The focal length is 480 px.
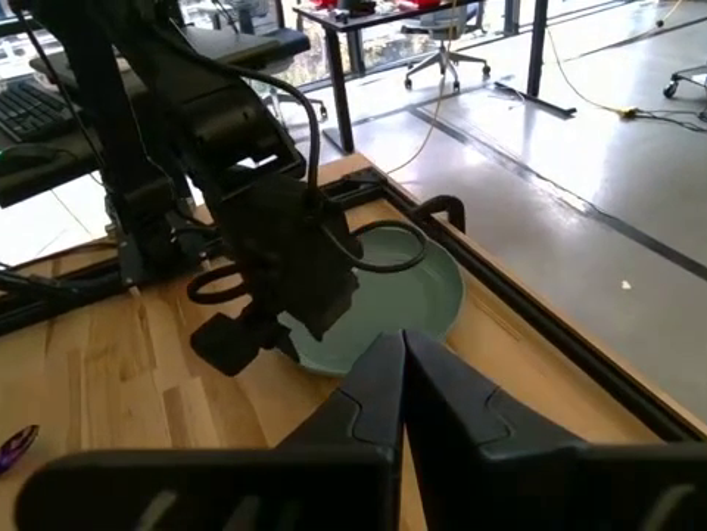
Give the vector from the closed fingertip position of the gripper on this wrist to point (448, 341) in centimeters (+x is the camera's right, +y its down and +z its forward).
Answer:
(9.8, 6.9, 44.6)

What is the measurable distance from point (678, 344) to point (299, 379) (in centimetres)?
155.3

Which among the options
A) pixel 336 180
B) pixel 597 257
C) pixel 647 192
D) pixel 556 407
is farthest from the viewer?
pixel 647 192

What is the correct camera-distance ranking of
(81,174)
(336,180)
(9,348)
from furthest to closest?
(81,174) → (336,180) → (9,348)

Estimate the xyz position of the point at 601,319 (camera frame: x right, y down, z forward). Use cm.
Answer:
(89.6, 19.4, 170.7)

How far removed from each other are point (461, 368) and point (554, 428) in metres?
0.02

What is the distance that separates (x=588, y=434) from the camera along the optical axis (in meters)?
0.44

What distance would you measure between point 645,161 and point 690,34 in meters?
2.39

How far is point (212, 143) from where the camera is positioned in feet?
1.16

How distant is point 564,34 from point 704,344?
3.71 metres

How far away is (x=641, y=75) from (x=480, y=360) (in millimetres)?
3808

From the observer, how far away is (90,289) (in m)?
0.69

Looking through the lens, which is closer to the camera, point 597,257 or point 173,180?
point 173,180

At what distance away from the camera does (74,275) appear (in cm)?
73.4

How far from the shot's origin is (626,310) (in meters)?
1.73

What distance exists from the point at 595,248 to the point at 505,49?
113.27 inches

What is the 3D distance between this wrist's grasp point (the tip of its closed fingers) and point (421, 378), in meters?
0.03

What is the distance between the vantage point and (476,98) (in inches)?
139.68

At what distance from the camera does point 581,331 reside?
0.52 m

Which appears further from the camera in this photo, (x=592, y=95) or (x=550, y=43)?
(x=550, y=43)

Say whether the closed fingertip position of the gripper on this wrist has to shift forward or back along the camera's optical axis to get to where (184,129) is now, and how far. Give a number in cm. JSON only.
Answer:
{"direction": "forward", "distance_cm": 24.0}

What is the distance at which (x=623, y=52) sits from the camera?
386.9 centimetres

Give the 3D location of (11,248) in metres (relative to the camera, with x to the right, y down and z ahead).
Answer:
(-1.755, -0.086, 2.460)

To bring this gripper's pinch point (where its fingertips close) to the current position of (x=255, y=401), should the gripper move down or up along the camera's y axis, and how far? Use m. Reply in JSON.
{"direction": "down", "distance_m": 0.130}

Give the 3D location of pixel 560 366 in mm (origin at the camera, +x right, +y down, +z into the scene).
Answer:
(221, 108, 506)

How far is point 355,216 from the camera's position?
793 millimetres

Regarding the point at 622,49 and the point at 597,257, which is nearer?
the point at 597,257
